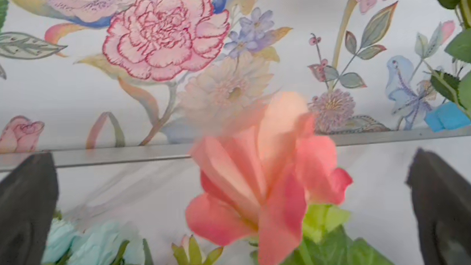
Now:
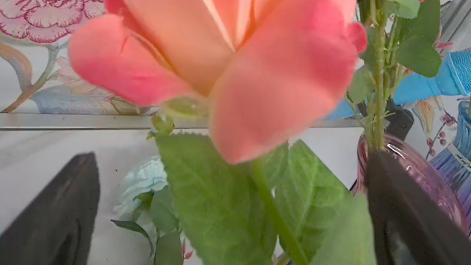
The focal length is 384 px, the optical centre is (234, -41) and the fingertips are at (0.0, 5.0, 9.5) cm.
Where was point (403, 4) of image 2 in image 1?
out of view
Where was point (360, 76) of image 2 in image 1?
[469, 80]
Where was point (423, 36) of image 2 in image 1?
out of view
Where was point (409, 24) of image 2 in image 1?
out of view
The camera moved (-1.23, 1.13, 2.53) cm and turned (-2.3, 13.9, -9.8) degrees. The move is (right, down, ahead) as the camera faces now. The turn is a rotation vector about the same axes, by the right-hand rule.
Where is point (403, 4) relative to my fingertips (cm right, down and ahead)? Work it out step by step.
Same point in image 1: out of view, so can't triangulate
Depth ~ 26.6 cm
Right of the camera ~ 11.7 cm
Down from the camera ~ 2.9 cm
From the fingertips = (right, down, depth) - fingertips = (11.7, 2.9, 26.6) - (0.0, 5.0, 9.5) = (11.7, -2.1, 17.1) cm
Between the fingers? no
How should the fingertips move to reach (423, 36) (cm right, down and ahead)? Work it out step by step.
Same point in image 1: out of view, so can't triangulate
Depth ~ 28.2 cm
Right of the camera ~ 13.9 cm
Down from the camera ~ 5.3 cm
From the fingertips = (right, down, depth) - fingertips = (13.9, 5.3, 28.2) - (0.0, 5.0, 9.5) = (13.9, 0.3, 18.7) cm
Between the fingers? no
